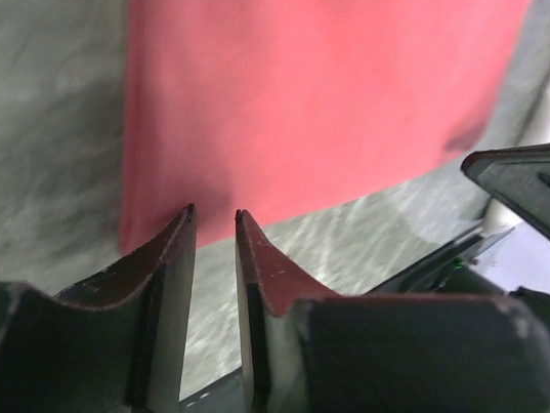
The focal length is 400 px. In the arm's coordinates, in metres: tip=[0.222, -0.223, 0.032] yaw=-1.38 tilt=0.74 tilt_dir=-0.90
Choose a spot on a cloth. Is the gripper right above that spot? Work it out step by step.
Cloth: at (315, 62)
Spot straight below the gripper: (194, 199)
Offset right in the picture ≈ 0.060 m
Offset up in the picture ≈ 0.045 m
Picture right, in the arm's axes = (cos(yaw), sin(yaw)) = (cos(-1.38), sin(-1.38)) = (0.190, -0.982)
Picture up, in the arm's axes = (-sin(yaw), cos(yaw)) = (0.982, 0.190)
Move = offset right * picture right + offset up * picture up = 0.060 * (0.190, -0.982) + 0.045 * (0.982, 0.190) = (0.056, -0.050) m
New position = tip + move = (0.222, -0.223) + (0.056, -0.050) = (0.278, -0.273) m
Length of the move = sqrt(0.056^2 + (-0.050)^2) = 0.075 m
Lined up (within 0.02 m)? 0.075 >= 0.02, so no
